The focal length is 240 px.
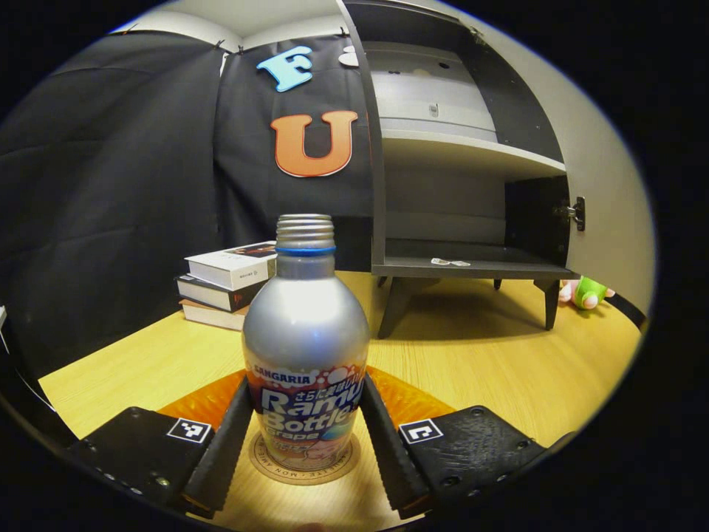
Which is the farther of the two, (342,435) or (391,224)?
(391,224)

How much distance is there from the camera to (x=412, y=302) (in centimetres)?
45.7

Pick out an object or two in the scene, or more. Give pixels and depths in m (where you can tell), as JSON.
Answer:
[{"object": "bottle", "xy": [305, 348], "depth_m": 0.079}, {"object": "round coaster", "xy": [275, 466]}, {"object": "green plush toy", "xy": [584, 292]}, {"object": "cabinet", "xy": [470, 154], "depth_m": 0.291}]

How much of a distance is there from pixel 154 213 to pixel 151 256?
153 mm

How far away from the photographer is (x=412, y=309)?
0.425 m

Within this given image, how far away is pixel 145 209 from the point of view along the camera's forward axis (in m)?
0.473

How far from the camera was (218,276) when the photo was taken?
0.320 meters

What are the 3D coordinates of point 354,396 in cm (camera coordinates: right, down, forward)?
(0.2, 7.1, 9.8)

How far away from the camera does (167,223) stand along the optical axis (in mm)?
555

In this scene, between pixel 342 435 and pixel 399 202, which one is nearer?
pixel 342 435

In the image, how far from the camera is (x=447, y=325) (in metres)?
0.363

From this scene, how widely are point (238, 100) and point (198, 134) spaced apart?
25.4cm

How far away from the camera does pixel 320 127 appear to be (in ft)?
2.159

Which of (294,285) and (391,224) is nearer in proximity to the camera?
(294,285)

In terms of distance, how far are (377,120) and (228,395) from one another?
33.8 cm

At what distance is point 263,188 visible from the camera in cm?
71.9

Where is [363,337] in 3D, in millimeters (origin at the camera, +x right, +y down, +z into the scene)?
(5, 34, 96)

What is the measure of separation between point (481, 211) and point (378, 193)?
0.350 m
